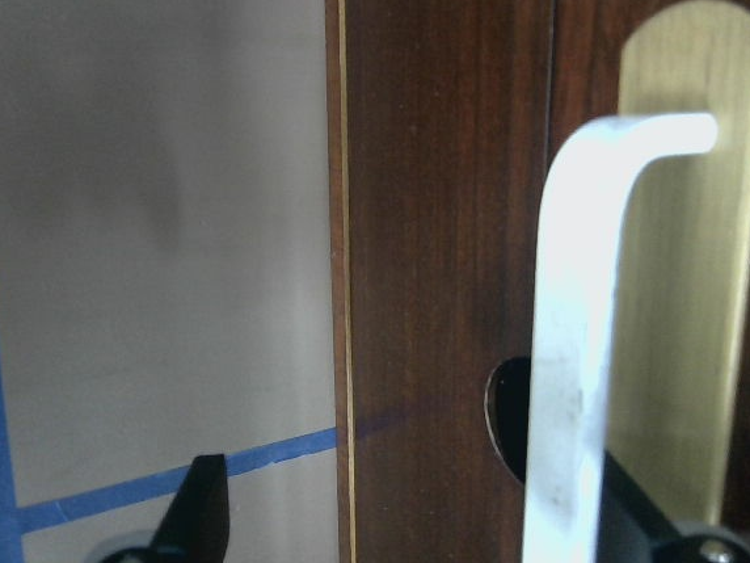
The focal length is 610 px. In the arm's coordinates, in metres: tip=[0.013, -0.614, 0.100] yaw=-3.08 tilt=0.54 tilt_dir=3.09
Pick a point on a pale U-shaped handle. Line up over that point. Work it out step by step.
Pale U-shaped handle: pixel (592, 176)
Going straight down, the gripper lands at: (248, 354)
Gap right in the picture ~ 0.009 m
Gap up in the picture ~ 0.079 m
Picture right, in the arm's axes = (cos(yaw), sin(yaw)) = (cos(-3.08), sin(-3.08)) = (-0.998, -0.062)
Picture up, in the arm's axes = (-sin(yaw), cos(yaw)) = (0.062, -0.998)
Move = gap right * picture right + gap up * picture up = 0.009 * (-0.998, -0.062) + 0.079 * (0.062, -0.998) = (-0.004, -0.079) m
New position = tip + move = (0.013, -0.614) + (-0.004, -0.079) = (0.009, -0.693) m
Distance to move = sqrt((-0.004)**2 + (-0.079)**2) = 0.079 m
Lined up already (within 0.02 m)? 0.079 >= 0.02, so no
